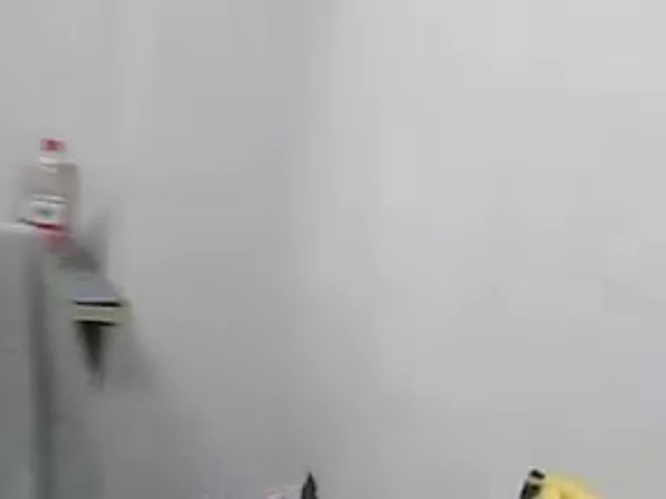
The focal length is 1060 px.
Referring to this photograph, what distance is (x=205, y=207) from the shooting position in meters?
1.847

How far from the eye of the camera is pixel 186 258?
1.861m

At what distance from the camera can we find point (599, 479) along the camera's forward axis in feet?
3.660

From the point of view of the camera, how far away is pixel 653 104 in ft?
3.478

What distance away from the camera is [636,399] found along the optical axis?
1.067 m

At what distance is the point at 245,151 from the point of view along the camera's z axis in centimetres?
183.2

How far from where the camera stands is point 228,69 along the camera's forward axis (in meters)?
1.814

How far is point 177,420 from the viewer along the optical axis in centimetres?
190.3
